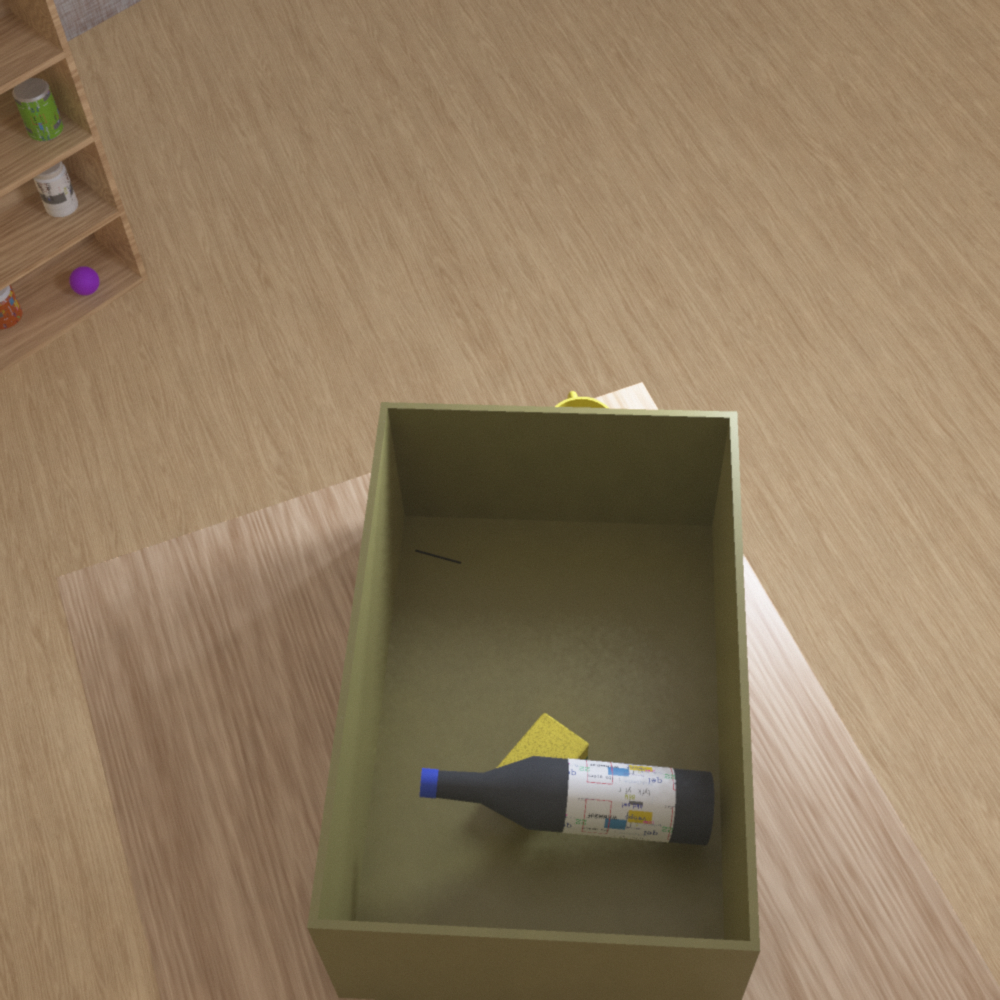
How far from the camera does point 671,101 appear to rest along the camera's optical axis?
362.0 cm

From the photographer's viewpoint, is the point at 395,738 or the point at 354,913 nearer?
the point at 354,913

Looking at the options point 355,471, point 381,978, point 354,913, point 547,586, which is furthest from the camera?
point 355,471

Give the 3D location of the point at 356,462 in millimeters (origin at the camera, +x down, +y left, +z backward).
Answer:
(-79, 304, -2995)

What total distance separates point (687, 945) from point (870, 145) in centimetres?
270.1

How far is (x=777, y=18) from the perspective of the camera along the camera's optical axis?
379.8cm

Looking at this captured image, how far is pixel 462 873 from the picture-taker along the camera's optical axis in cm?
150.7

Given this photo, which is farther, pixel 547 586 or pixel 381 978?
pixel 547 586

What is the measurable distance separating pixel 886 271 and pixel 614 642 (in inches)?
74.75

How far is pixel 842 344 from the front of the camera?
3136mm

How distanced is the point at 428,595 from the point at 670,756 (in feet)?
1.148

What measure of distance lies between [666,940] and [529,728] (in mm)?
397

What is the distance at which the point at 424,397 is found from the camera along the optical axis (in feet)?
10.139

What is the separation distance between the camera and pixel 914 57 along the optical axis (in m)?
3.687

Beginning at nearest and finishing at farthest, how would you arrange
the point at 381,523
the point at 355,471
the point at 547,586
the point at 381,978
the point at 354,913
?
the point at 381,978 → the point at 354,913 → the point at 381,523 → the point at 547,586 → the point at 355,471

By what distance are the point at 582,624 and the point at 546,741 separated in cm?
17.7

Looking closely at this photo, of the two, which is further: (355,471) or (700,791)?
(355,471)

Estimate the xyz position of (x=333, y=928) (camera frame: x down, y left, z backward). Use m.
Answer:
(0.381, 0.148, -1.258)

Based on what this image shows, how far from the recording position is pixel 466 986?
1378 mm

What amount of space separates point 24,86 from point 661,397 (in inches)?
57.93

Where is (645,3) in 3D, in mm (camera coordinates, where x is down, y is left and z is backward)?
(-1354, -397, -3854)

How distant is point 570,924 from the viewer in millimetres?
1471

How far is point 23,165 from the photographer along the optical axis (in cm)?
291.3
